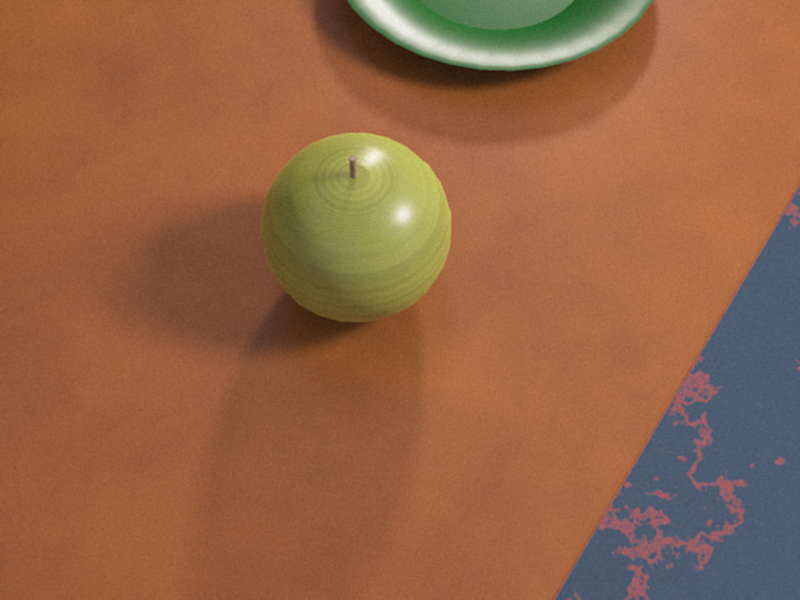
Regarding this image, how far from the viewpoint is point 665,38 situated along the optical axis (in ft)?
1.674

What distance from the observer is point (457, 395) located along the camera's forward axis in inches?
16.56

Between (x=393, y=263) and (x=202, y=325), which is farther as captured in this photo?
(x=202, y=325)

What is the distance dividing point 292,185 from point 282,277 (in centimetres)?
3.3

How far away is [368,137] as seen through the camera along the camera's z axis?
40.7cm

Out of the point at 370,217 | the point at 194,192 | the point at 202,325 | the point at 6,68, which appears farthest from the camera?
the point at 6,68

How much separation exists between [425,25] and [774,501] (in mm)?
809

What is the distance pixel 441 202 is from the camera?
15.99 inches

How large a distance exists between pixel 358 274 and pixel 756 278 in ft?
3.217

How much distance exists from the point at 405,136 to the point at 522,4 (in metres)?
0.090

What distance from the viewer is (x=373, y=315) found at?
16.05 inches

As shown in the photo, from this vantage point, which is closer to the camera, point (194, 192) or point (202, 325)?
point (202, 325)

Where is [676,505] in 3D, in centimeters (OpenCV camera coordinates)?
(27.7, 20.6, 114.3)

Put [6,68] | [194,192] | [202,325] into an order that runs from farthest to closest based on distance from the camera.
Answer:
[6,68], [194,192], [202,325]

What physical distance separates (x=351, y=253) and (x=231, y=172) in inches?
4.21

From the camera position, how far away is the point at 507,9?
0.513 meters

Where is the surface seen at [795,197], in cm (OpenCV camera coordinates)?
(46.3, -12.0, 133.5)

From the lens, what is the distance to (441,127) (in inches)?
19.07

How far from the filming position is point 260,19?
1.691 ft

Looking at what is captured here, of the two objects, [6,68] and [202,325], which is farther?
[6,68]

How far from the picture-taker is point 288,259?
396mm

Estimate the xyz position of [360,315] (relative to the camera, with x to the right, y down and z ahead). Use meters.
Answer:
(-0.014, 0.006, 0.405)

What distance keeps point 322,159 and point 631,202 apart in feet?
0.456
